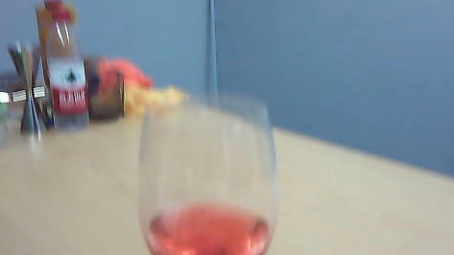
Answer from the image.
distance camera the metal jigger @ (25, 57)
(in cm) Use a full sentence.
From the lens, the metal jigger @ (25, 57) is about 91.0 centimetres away.
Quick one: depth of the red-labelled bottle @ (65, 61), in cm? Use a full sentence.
From where the picture was taken, the red-labelled bottle @ (65, 61) is about 92.7 centimetres away.
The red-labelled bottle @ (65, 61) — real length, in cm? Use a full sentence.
The estimate for the length of the red-labelled bottle @ (65, 61) is 26.0 centimetres.
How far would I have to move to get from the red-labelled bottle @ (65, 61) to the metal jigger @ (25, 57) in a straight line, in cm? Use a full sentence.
The direct distance between the red-labelled bottle @ (65, 61) and the metal jigger @ (25, 57) works out to 7.8 centimetres.
